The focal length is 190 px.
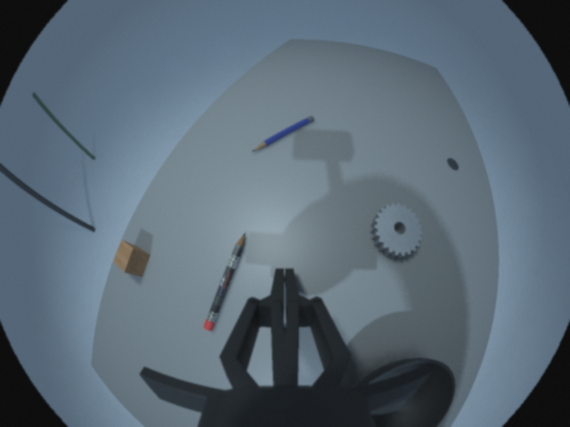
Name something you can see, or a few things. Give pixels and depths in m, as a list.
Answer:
- coin [452,164]: 0.201 m
- cube [131,259]: 0.171 m
- bowl [409,362]: 0.087 m
- gear [388,233]: 0.163 m
- pencil [223,285]: 0.169 m

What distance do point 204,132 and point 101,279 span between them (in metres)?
1.451

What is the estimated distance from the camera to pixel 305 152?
0.236 metres

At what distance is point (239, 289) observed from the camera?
0.175m

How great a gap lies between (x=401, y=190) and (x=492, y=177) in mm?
1592

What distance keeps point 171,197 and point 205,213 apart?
7.1 centimetres

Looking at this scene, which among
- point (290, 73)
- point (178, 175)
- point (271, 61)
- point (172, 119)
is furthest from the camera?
point (172, 119)

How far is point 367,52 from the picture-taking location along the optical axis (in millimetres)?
398

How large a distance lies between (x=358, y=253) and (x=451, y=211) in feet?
0.477

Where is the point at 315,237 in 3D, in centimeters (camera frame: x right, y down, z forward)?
(3.1, 2.5, 18.8)

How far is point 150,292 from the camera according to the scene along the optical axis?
0.594 ft

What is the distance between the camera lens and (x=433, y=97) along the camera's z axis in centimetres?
27.8

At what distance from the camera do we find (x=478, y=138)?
3.129 feet

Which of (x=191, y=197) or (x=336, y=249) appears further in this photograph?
(x=191, y=197)

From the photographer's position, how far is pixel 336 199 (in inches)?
7.98

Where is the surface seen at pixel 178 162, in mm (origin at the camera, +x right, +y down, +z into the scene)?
(-171, -82, 263)

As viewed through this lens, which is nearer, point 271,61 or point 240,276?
point 240,276

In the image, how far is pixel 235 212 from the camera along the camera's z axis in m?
0.212
